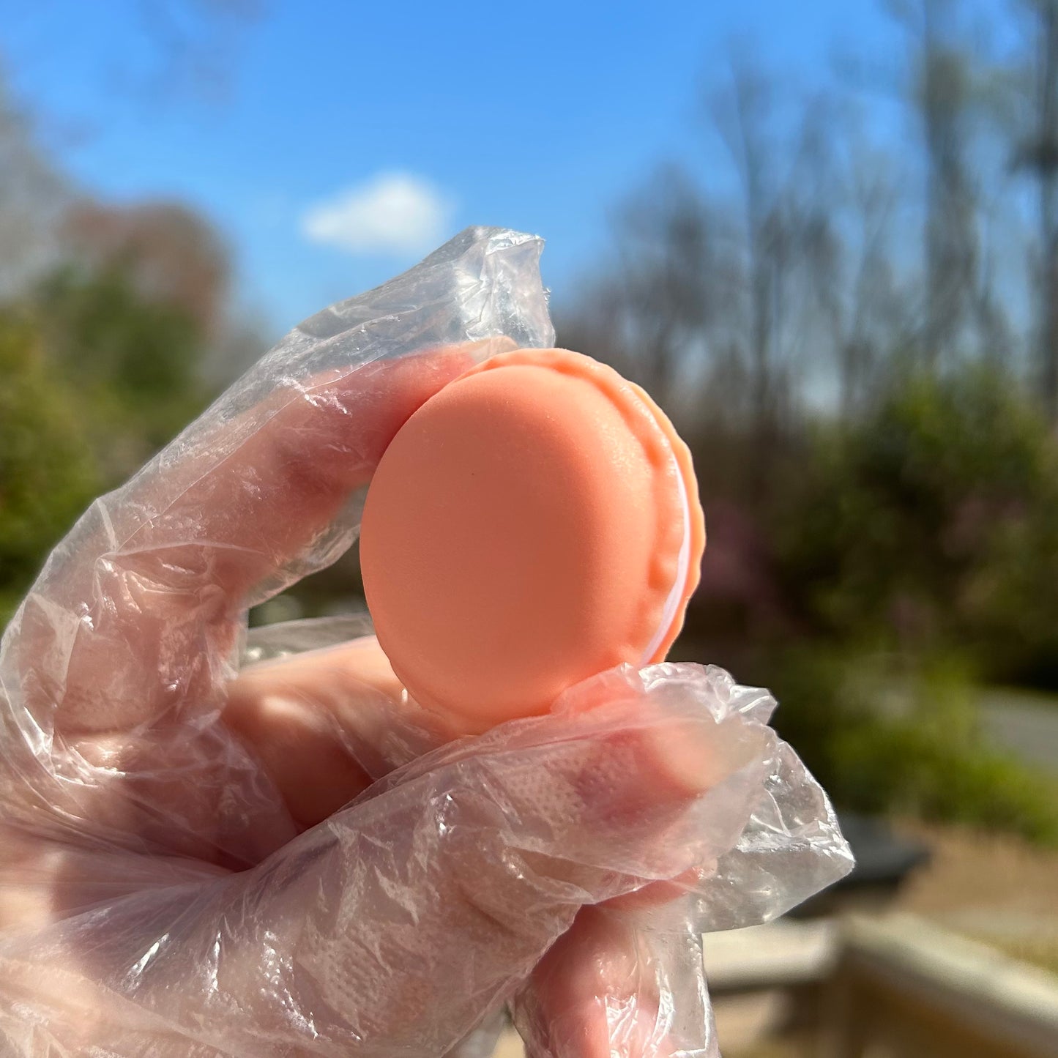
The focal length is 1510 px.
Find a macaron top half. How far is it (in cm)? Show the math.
Position in the image: (529, 537)
Opposite edges: (427, 705), (621, 378)
Apparent span = √((621 − 427)² + (705 − 378)²) = 380 px
Physical span ≈ 4.1 cm
Depth = focal length × physical span / apparent span = 1510 × 4.1 / 380 = 16.3 cm
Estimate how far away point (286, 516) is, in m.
0.187
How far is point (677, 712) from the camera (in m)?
0.154
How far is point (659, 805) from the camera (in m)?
0.157
